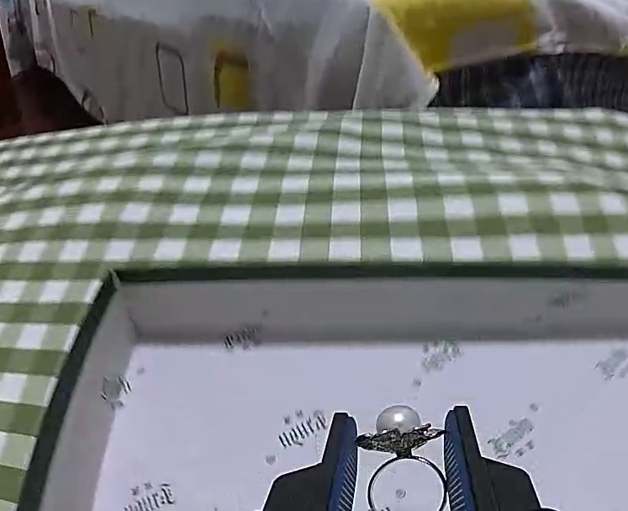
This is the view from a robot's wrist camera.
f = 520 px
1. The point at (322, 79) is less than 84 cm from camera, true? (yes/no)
yes
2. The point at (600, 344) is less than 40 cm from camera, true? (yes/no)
yes
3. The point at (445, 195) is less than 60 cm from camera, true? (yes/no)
yes
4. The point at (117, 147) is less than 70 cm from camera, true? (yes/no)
yes
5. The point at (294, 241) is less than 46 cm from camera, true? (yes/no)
yes
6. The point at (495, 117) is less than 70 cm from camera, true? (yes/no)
yes
